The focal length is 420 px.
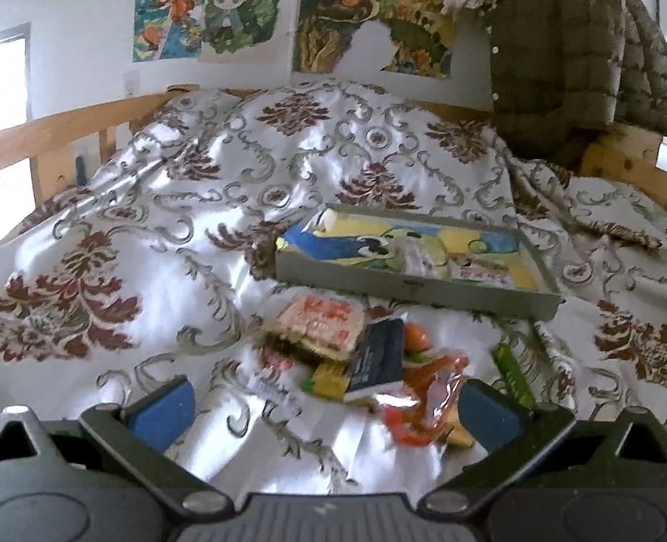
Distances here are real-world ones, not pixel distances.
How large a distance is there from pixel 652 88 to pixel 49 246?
1.29m

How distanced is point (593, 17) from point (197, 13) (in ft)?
3.84

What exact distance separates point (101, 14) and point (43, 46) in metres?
0.27

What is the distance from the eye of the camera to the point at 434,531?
0.05 m

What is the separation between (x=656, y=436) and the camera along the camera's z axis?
0.06m

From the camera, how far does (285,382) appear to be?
0.32 meters

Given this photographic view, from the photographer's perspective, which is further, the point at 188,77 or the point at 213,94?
the point at 188,77

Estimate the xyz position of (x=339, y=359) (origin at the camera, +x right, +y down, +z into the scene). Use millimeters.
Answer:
(5, 75, 344)

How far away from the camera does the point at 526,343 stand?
423 millimetres

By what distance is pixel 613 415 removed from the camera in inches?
11.69

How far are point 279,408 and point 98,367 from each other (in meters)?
0.15

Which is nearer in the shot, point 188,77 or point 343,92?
point 343,92

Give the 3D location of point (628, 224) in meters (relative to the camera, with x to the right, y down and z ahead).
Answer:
(0.531, -0.087, 0.599)

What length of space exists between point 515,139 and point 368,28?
60.4 cm

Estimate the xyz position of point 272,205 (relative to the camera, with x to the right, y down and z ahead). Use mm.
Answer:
(-105, -113, 697)

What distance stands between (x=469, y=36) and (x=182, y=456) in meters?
1.45

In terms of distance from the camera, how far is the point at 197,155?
0.76 meters

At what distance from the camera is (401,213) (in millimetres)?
689

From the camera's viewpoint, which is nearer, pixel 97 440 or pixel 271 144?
pixel 97 440

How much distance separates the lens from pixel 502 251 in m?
0.64

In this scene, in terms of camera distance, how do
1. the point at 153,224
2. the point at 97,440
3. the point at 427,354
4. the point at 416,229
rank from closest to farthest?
the point at 97,440 < the point at 427,354 < the point at 153,224 < the point at 416,229

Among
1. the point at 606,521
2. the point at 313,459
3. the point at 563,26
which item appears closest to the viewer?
the point at 606,521

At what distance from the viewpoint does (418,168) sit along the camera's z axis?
850 mm
